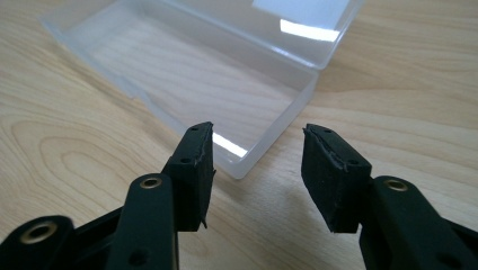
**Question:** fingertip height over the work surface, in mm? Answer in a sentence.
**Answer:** The tool tip's height over the work surface is 18 millimeters.

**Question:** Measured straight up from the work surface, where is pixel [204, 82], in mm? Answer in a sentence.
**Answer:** Relative to the work surface, the height of pixel [204, 82] is 0 millimeters.

